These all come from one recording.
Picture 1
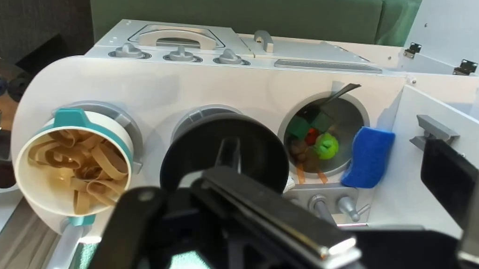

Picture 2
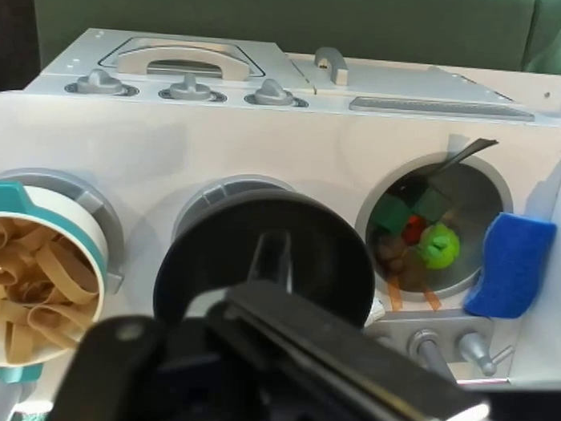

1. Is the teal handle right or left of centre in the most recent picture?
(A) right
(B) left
B
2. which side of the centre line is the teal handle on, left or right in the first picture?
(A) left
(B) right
A
